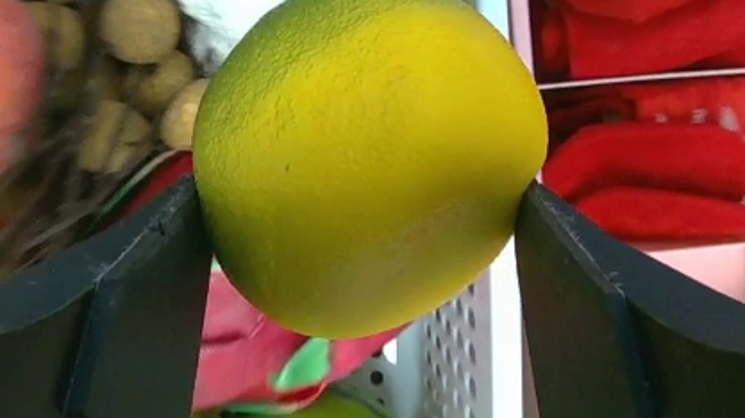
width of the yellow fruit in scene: 7cm
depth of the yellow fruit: 12cm
